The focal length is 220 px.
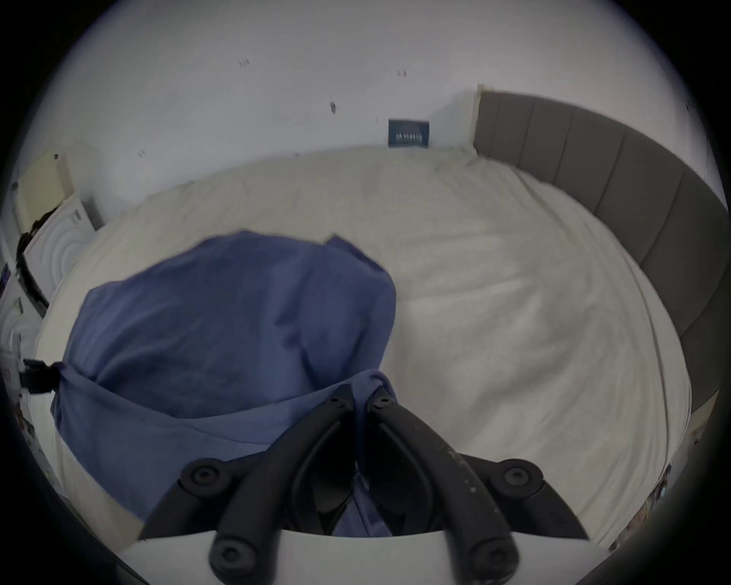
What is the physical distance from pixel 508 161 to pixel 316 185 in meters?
0.617

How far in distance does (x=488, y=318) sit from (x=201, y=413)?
264 millimetres

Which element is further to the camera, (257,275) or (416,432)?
(257,275)

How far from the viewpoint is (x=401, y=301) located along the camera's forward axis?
19.7cm

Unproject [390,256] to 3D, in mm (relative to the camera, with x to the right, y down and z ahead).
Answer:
(28, -40, 237)

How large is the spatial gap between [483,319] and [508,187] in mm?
417

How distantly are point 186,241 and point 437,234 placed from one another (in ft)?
1.340

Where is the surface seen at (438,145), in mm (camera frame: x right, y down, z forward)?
(326, -657, 782)

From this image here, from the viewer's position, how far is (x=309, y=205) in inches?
12.97

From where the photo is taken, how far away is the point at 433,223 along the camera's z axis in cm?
28.3

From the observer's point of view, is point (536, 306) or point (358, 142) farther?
point (358, 142)

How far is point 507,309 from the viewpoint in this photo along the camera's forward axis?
186 millimetres

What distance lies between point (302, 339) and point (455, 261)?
0.599 ft

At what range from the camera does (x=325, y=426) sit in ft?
0.224

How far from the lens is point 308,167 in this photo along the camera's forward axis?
49.7 centimetres

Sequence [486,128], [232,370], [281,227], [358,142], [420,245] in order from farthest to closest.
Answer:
1. [358,142]
2. [486,128]
3. [281,227]
4. [420,245]
5. [232,370]

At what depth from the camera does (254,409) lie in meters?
0.123

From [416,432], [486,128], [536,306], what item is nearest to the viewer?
[416,432]

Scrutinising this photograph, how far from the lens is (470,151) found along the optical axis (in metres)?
0.688

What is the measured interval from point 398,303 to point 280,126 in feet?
2.955

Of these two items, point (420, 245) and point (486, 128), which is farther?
point (486, 128)

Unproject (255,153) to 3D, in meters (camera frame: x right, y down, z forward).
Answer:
(-0.467, -0.590, 0.715)

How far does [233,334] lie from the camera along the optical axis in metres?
0.166
